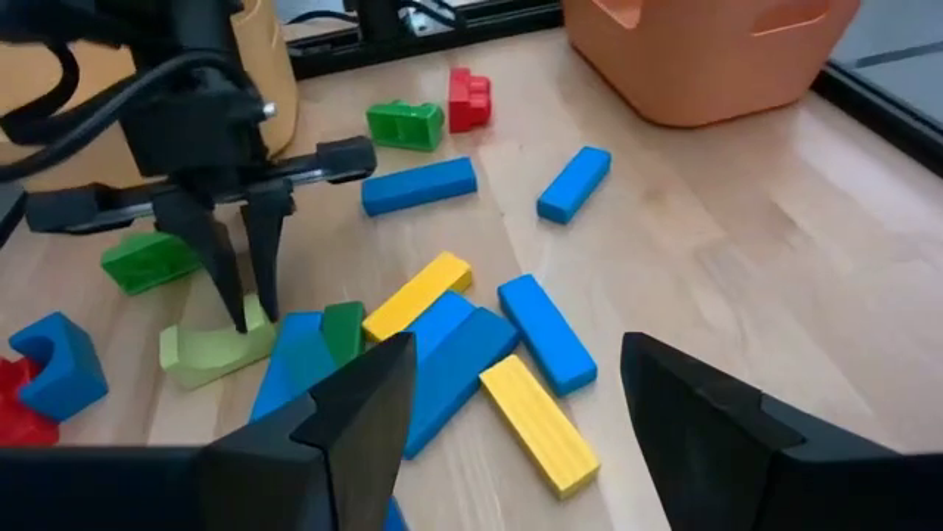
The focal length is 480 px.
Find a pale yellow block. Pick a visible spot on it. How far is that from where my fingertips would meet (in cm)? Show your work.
Where the fingertips would meet: at (522, 348), depth ≈ 10.9 cm
Pale yellow block: at (557, 449), depth ≈ 22.5 cm
Ahead = object depth - fingertip depth = 22.5 - 10.9 = 11.6 cm
Right of the fingertips ≈ 2.8 cm
Down from the fingertips ≈ 6.7 cm
Straight-line distance = √(ahead² + right² + down²) = √(11.6² + 2.8² + 6.7²) = 13.7 cm
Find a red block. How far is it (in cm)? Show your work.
Pixel: (469, 87)
Opposite edges: (448, 100), (489, 100)
Span in the image = 489 - 448 = 41 px
True span ≈ 3.8 cm
Distance from the camera = focal length · true span / span in the image = 480 · 3.8 / 41 = 44.5 cm
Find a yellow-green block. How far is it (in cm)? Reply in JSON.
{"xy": [201, 354], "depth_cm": 28.4}
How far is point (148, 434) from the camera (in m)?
0.271
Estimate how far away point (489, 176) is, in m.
0.391
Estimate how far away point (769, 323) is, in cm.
27.0
